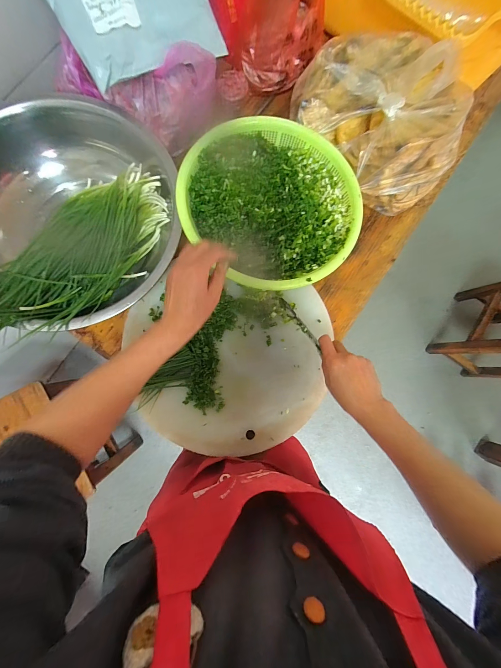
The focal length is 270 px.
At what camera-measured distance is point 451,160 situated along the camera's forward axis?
49.7 cm

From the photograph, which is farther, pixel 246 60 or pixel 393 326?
pixel 393 326

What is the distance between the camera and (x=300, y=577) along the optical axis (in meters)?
0.193

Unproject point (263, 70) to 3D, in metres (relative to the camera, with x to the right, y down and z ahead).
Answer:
(0.027, -0.556, 0.563)

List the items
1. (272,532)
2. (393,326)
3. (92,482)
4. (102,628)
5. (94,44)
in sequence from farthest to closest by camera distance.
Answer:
(393,326) → (92,482) → (94,44) → (272,532) → (102,628)

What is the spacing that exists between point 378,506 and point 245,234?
1.473m

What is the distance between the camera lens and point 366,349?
5.152 ft

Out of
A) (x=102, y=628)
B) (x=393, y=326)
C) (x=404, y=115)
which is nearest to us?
(x=102, y=628)

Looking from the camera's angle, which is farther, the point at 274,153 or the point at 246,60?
the point at 246,60

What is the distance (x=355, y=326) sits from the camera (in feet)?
5.237

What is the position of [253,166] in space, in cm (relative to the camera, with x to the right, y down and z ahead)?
(0.4, -30.0, 47.7)

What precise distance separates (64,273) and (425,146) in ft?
2.164

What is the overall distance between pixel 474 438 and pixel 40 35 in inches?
82.00

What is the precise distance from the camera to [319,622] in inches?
6.56

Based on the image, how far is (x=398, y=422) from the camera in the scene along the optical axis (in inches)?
13.83

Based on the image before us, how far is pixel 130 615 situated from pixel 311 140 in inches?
26.67

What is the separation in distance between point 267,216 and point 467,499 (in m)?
0.473

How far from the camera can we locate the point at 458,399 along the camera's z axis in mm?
1387

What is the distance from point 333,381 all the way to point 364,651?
0.272 metres

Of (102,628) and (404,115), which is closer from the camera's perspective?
(102,628)

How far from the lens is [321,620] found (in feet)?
0.549

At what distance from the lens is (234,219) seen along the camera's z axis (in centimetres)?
45.6

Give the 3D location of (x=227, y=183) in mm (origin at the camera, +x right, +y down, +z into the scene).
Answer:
(-39, -259, 460)
